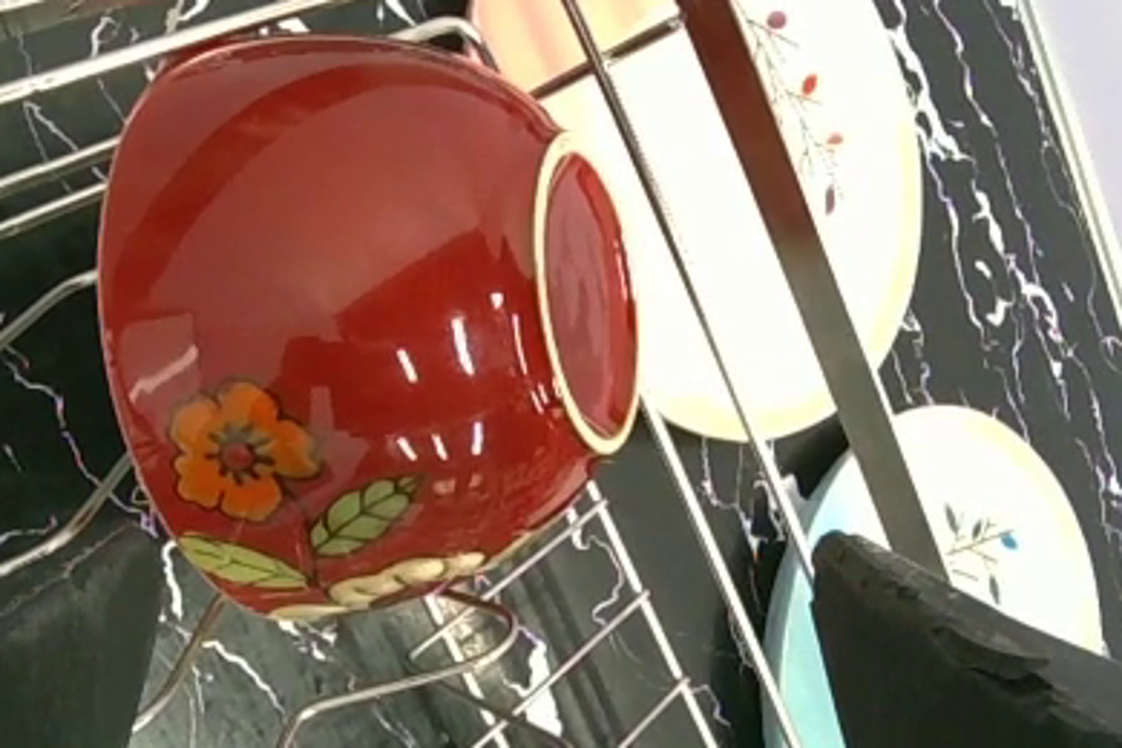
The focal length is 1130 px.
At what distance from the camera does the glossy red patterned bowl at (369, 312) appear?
17 centimeters.

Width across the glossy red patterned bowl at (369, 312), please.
10 centimeters.

